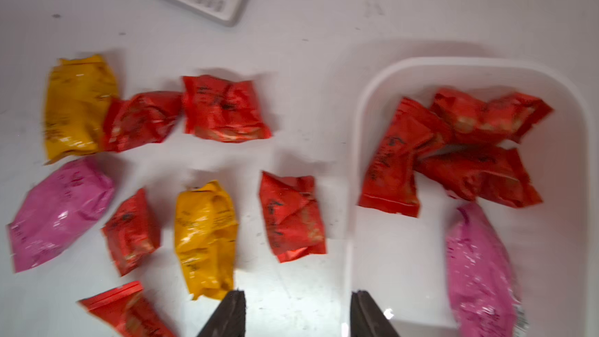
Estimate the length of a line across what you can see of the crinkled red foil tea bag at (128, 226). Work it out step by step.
Real size ≈ 5.4 cm
Endpoints: (120, 205), (143, 260)
Apparent size = √((143 − 120)² + (260 − 205)²) = 60 px
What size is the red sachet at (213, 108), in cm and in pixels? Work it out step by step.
Real size ≈ 7.3 cm
Endpoints: (184, 110), (258, 107)
Apparent size = √((258 − 184)² + (110 − 107)²) = 74 px
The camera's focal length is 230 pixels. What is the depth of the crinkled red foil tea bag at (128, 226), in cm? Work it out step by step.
Depth = focal length × real size / apparent size = 230 × 5.4 / 60 = 20.7 cm
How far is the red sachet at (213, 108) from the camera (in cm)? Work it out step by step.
Depth = focal length × real size / apparent size = 230 × 7.3 / 74 = 22.7 cm
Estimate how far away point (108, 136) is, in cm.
21.9
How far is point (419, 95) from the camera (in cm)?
22.6
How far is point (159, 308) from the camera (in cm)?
24.4
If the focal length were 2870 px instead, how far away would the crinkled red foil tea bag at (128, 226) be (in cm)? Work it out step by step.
Depth = focal length × real size / apparent size = 2870 × 5.4 / 60 = 258.3 cm
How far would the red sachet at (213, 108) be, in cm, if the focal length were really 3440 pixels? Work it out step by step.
Depth = focal length × real size / apparent size = 3440 × 7.3 / 74 = 339.4 cm
